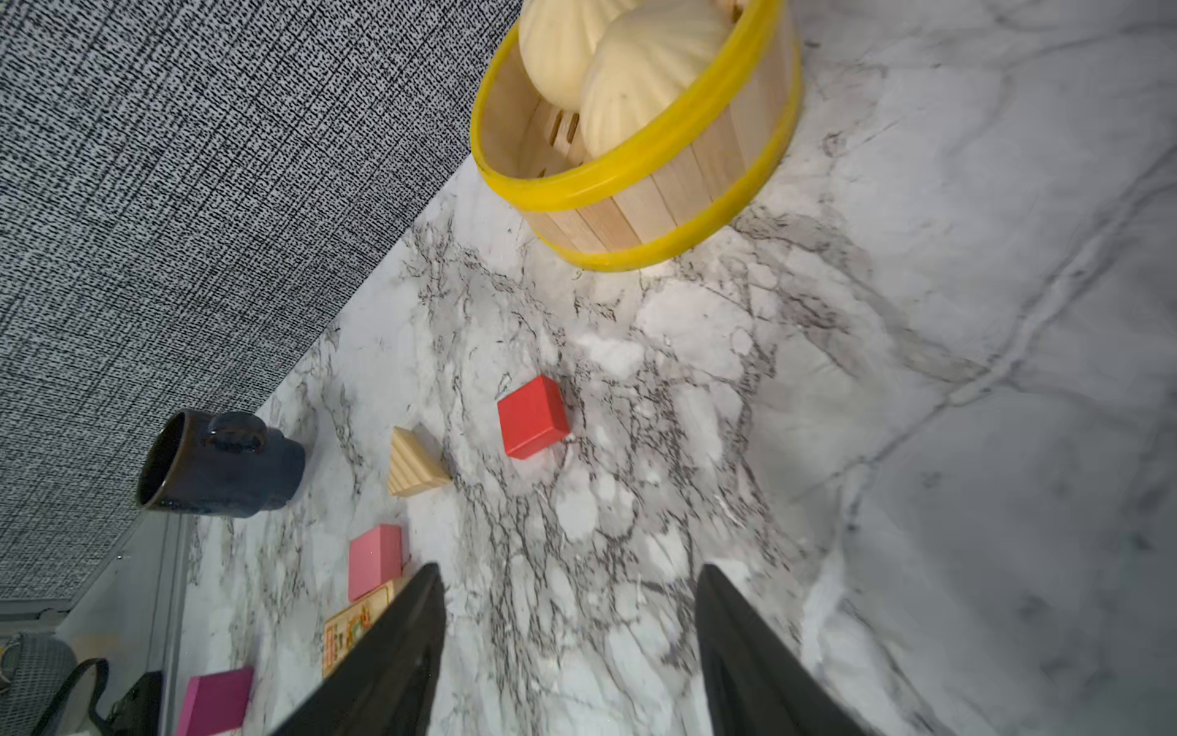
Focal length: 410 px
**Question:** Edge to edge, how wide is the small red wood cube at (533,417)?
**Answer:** Close to 34 mm.

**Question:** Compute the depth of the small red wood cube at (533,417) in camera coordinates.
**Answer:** Roughly 203 mm from the viewpoint.

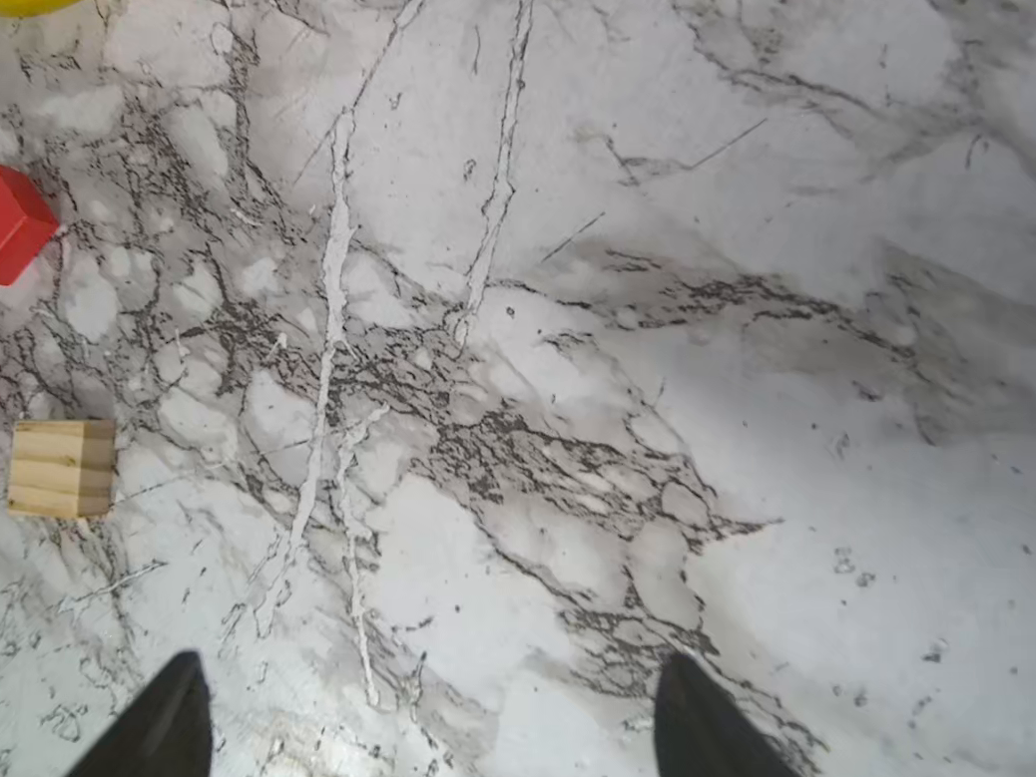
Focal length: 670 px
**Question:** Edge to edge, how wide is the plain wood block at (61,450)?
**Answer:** Close to 33 mm.

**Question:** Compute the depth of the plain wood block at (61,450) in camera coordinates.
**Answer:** Roughly 221 mm from the viewpoint.

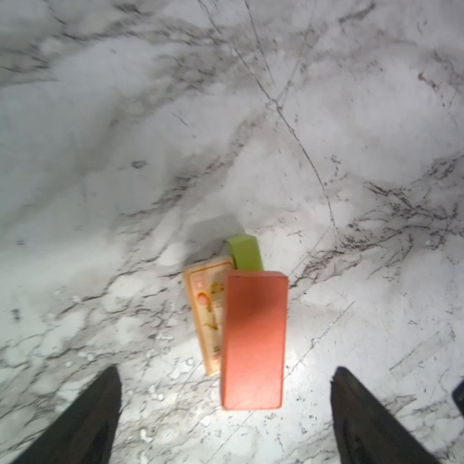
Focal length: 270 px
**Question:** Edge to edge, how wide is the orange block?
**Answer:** Close to 29 mm.

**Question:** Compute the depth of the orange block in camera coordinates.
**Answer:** Roughly 127 mm from the viewpoint.

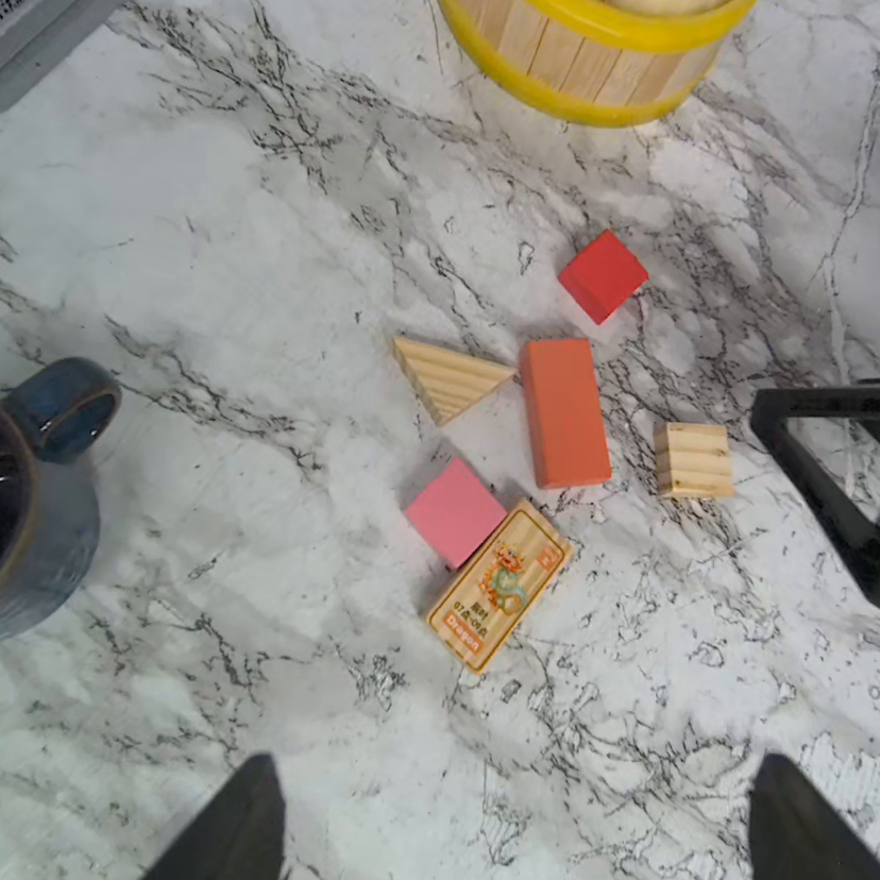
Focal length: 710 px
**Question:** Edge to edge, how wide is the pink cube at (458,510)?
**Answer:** Close to 30 mm.

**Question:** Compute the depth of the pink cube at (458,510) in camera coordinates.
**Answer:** Roughly 283 mm from the viewpoint.

